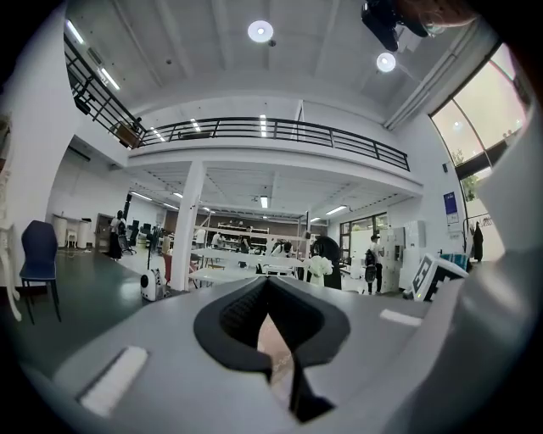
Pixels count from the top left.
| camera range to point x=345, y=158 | 82.2 inches |
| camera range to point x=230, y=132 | 106.1 inches |
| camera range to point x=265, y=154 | 84.8 inches |
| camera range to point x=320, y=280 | 21.9 inches |
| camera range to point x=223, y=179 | 138.4 inches |
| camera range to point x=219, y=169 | 116.9 inches |
